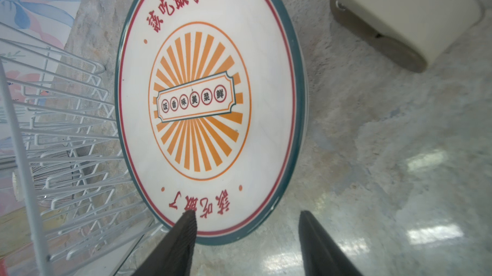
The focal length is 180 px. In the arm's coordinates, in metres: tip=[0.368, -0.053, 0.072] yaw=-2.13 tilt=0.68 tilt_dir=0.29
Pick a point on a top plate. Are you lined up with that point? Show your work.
Top plate: pixel (211, 77)
Spot straight below the gripper: (260, 204)
Error right in the picture ≈ -0.049 m
Error up in the picture ≈ 0.077 m
Picture right, in the arm's axes = (cos(yaw), sin(yaw)) = (cos(-2.13), sin(-2.13)) = (-0.531, -0.848)
Picture up, in the arm's axes = (-sin(yaw), cos(yaw)) = (0.848, -0.531)
Move = error right * picture right + error up * picture up = -0.049 * (-0.531, -0.848) + 0.077 * (0.848, -0.531) = (0.091, 0.001) m
New position = tip + move = (0.368, -0.053) + (0.091, 0.001) = (0.459, -0.052) m
Distance to move = sqrt(0.091^2 + 0.001^2) = 0.091 m
Lined up (within 0.02 m)? 0.091 >= 0.02, so no
